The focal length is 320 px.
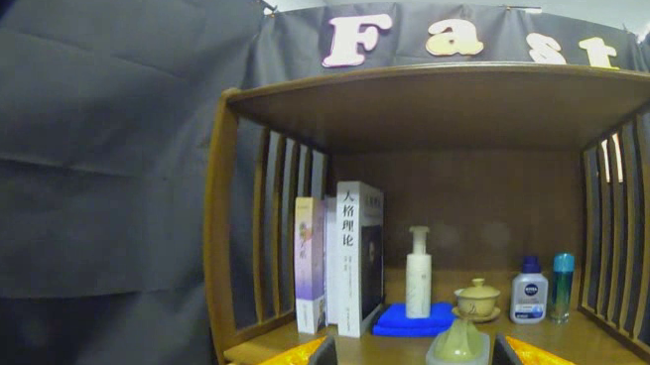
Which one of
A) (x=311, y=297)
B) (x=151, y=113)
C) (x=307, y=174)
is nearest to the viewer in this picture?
(x=311, y=297)

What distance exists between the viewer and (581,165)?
1.580ft

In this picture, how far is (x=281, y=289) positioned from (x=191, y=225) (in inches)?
20.70

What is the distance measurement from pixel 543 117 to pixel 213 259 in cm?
48.3

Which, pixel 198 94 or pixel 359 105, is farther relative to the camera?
pixel 198 94

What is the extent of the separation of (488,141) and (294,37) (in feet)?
3.863

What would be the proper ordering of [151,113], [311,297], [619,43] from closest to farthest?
[311,297] < [151,113] < [619,43]

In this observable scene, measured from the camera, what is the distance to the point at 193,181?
95.2 cm

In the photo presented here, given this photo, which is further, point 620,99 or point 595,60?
point 595,60

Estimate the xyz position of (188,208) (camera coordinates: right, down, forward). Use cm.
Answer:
(-41.8, 7.7, 91.6)

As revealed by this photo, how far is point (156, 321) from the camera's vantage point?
729mm

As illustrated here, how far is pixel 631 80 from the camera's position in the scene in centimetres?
20.8

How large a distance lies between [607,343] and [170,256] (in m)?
1.002

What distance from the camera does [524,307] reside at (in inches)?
16.36

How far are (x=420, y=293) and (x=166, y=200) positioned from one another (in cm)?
75.7

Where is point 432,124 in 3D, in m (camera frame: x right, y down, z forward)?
(0.156, -0.103, 0.464)

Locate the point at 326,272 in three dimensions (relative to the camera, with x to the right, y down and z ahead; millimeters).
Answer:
(-2, 159, 494)

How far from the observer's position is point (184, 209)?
0.907 m

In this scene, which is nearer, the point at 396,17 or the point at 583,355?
the point at 583,355

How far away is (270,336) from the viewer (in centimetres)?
42.8

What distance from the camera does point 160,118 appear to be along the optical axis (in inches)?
35.66

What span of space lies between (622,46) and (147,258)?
2.187 meters

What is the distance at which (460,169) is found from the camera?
0.593m
